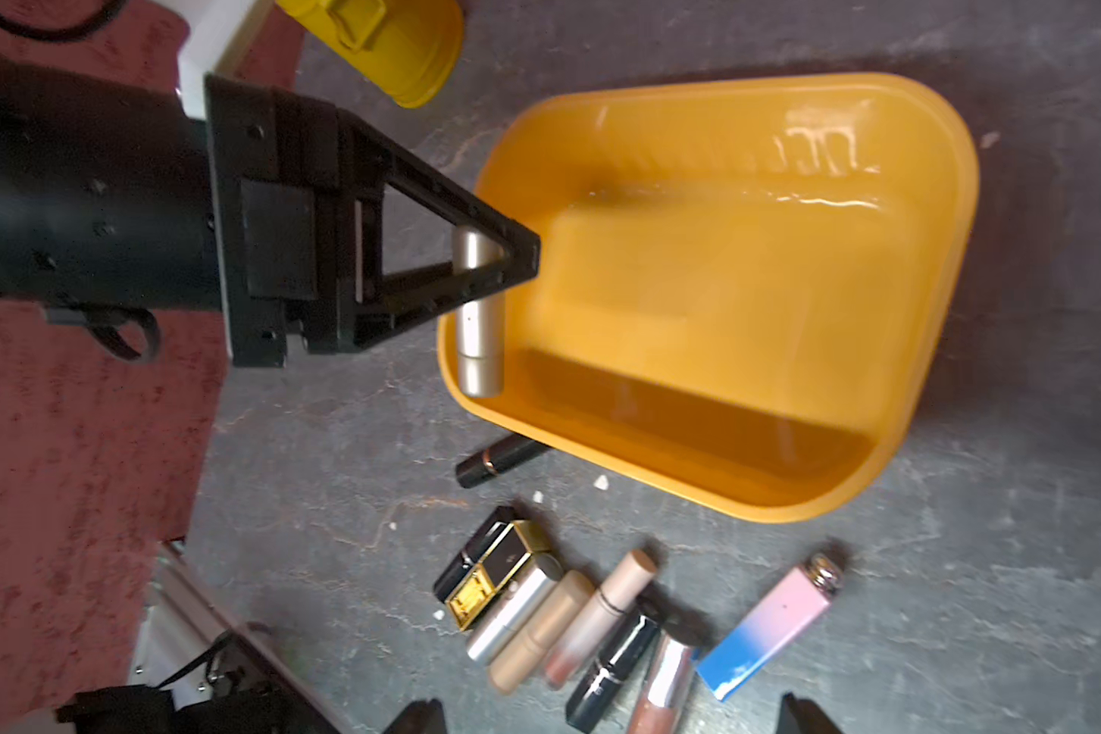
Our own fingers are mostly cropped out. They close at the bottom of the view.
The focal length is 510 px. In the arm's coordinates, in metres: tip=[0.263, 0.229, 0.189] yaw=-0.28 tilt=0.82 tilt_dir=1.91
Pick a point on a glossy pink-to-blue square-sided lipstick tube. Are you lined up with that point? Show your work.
Glossy pink-to-blue square-sided lipstick tube: at (798, 598)
Spot straight below the gripper: (795, 620)
Offset right in the image ≈ 0.001 m
Offset up in the image ≈ 0.009 m
Image right, in the arm's axes = (cos(yaw), sin(yaw)) = (cos(-0.28), sin(-0.28)) = (0.961, -0.276)
Image up, in the arm's axes = (-sin(yaw), cos(yaw)) = (0.276, 0.961)
Move = offset right · image right + offset up · image up = 0.001 · (0.961, -0.276) + 0.009 · (0.276, 0.961) = (0.003, 0.008) m
New position = tip + move = (0.263, 0.229) + (0.003, 0.008) = (0.266, 0.237) m
Length of the move = √(0.003² + 0.008²) = 0.009 m
Lined up (within 0.02 m)? 0.009 < 0.02, so yes
